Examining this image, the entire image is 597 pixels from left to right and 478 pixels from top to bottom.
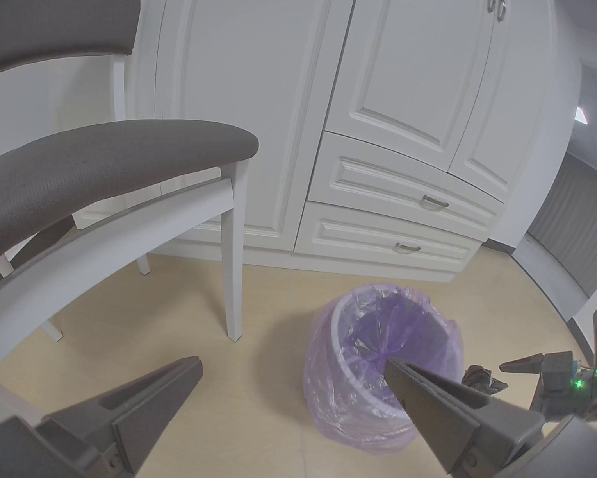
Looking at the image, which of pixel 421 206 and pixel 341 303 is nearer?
pixel 341 303

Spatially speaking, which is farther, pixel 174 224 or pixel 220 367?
pixel 220 367

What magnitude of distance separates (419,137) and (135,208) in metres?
0.609

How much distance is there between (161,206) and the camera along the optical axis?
156 millimetres

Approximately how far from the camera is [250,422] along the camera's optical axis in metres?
0.291

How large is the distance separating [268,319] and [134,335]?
0.352m

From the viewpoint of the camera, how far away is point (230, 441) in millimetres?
251

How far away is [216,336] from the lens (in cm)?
43.4

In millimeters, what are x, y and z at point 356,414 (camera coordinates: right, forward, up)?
(69, 175, -198)

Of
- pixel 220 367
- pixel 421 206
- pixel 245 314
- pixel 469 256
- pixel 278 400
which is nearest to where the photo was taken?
pixel 278 400

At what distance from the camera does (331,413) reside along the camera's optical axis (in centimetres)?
19.3

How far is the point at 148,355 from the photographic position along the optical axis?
13.52 inches

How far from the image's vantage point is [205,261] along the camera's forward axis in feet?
2.099

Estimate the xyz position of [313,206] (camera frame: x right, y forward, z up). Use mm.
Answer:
(41, 562, 90)

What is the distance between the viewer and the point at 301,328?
1.659 feet

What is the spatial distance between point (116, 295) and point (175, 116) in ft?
1.662

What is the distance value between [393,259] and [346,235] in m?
0.227

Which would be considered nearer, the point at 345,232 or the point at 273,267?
the point at 345,232

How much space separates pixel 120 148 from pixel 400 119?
1.822ft

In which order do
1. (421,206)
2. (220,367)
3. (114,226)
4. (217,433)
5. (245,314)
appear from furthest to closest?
1. (421,206)
2. (245,314)
3. (220,367)
4. (217,433)
5. (114,226)

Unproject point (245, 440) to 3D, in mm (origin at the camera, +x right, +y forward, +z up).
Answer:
(-97, 260, -372)

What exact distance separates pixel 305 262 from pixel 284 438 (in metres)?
0.508

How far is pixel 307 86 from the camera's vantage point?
1.289 ft
